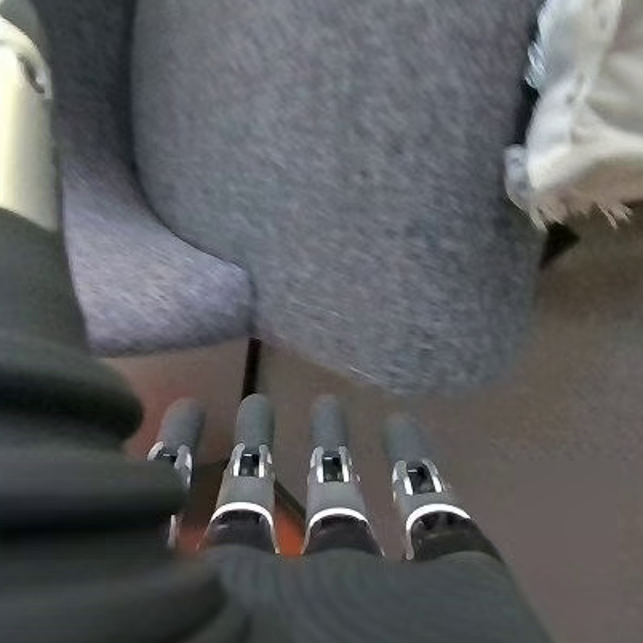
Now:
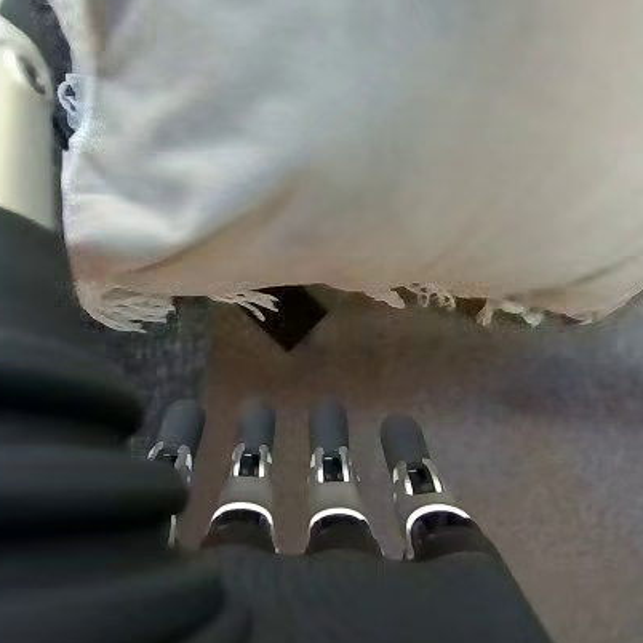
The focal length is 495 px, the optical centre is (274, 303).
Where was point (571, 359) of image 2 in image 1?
out of view
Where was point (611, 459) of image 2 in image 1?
out of view
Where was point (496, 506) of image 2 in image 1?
out of view
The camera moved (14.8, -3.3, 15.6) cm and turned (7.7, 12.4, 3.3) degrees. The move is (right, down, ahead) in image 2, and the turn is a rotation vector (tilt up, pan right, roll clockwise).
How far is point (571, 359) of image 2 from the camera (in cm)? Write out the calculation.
In image 1: out of view, so can't triangulate
Estimated depth ≈ 39.9 cm
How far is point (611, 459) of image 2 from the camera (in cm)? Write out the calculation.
In image 1: out of view, so can't triangulate
Estimated depth ≈ 38.3 cm
